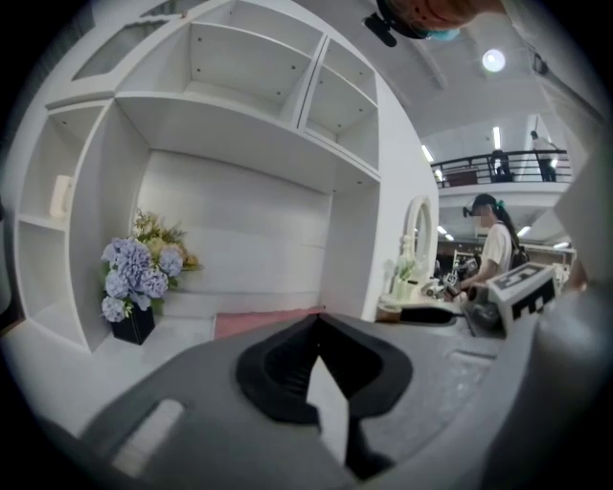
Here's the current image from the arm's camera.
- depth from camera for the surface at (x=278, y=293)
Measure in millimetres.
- 515 millimetres
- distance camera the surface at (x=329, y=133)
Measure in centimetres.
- 56.3 centimetres
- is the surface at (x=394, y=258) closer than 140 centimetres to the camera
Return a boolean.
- true
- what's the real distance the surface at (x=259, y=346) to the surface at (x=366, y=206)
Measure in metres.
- 0.465 metres
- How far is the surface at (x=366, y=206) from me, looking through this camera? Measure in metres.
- 0.441 metres
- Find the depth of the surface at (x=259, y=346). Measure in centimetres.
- 6.2 centimetres
